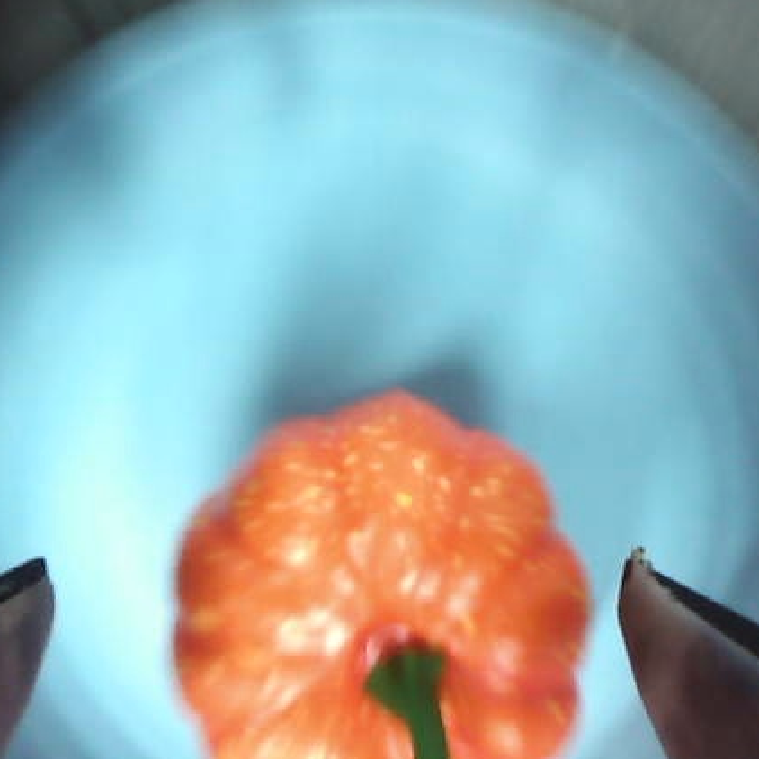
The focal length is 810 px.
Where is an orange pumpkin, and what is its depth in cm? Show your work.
Location: (383, 529)
Edge pixels: (179, 588), (586, 617)
Size in the image = sqrt((586 - 179)**2 + (617 - 588)**2) = 408 px
Physical size ~ 7.1 cm
Distance from the camera = focal length * physical size / size in the image = 810 * 7.1 / 408 = 14.1 cm
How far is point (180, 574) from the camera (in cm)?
14.3
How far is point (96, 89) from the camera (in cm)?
16.6
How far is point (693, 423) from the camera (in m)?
0.186
